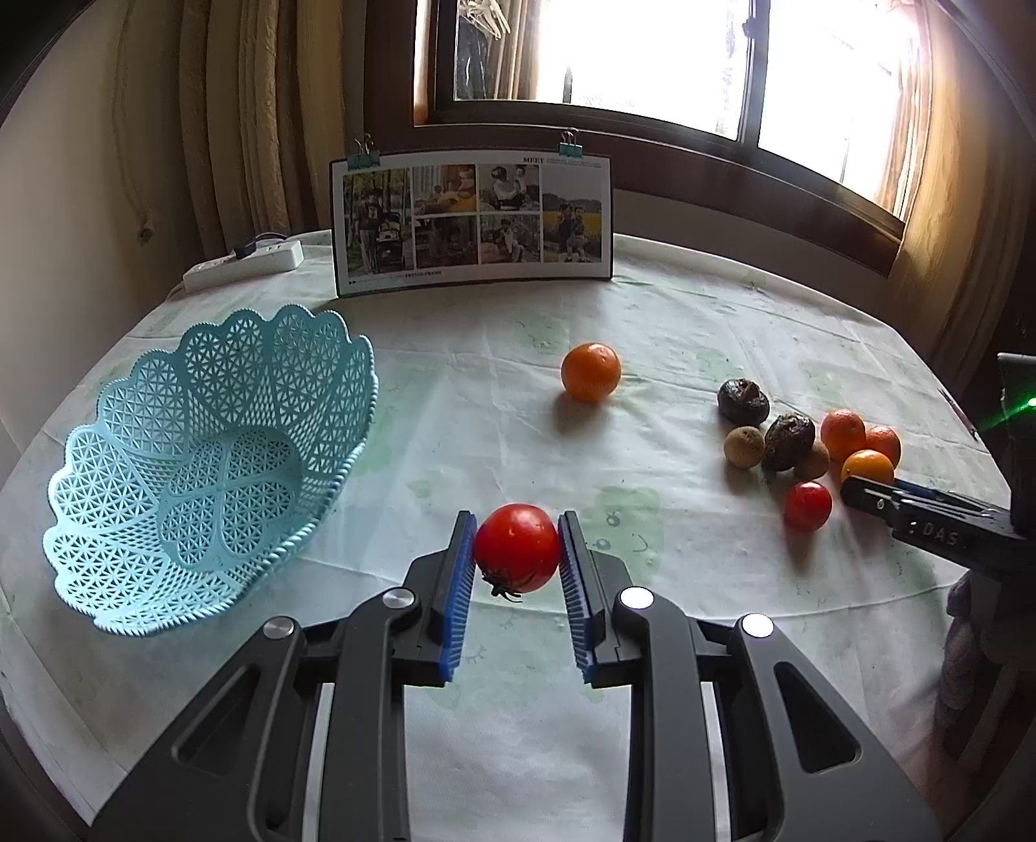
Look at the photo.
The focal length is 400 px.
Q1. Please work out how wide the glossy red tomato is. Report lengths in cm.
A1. 2.5 centimeters

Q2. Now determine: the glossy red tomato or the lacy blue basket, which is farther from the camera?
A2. The lacy blue basket

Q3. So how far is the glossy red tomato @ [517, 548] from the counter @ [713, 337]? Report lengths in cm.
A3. 32.0 centimeters

